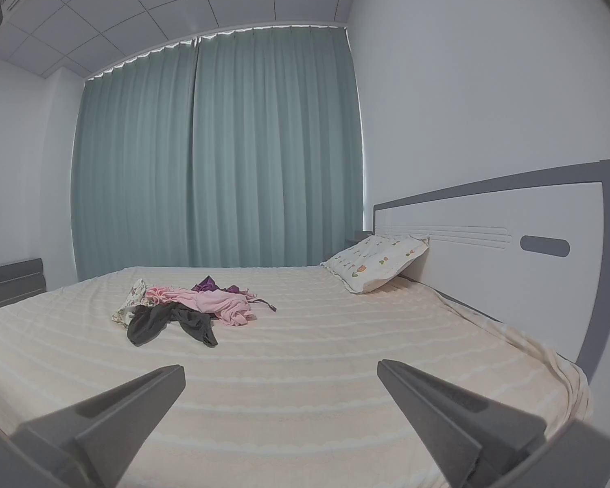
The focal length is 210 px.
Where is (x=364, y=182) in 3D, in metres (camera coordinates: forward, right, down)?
(1.864, 0.537, -0.549)

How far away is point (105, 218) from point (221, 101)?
1.74 meters

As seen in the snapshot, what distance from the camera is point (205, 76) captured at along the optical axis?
1671 millimetres

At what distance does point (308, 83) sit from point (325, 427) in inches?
93.06

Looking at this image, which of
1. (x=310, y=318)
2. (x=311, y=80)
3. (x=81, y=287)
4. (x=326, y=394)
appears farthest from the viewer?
(x=311, y=80)

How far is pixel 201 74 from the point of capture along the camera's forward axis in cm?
166.4

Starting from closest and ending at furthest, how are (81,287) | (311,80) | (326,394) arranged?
(326,394) → (81,287) → (311,80)

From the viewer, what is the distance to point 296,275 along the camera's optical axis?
1247 mm

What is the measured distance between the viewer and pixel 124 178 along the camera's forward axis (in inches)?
65.66

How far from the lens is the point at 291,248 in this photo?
188.8 centimetres

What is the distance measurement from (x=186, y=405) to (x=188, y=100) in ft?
7.88

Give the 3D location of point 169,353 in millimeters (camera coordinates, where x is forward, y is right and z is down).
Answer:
(401, -321, 262)

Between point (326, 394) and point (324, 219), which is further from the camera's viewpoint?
point (324, 219)

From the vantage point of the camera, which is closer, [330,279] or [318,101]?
[330,279]

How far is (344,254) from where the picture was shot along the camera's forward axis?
142.8cm

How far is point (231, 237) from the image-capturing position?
5.974 feet

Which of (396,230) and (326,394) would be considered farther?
(396,230)

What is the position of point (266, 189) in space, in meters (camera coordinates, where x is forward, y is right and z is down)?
(1.821, -0.329, -0.483)

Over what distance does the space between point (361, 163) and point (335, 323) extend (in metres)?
1.64

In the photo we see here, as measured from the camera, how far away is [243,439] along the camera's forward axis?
21.7 cm

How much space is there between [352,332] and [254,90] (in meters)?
2.17

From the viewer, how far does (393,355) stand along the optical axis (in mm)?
445

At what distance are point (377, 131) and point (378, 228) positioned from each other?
28.94 inches
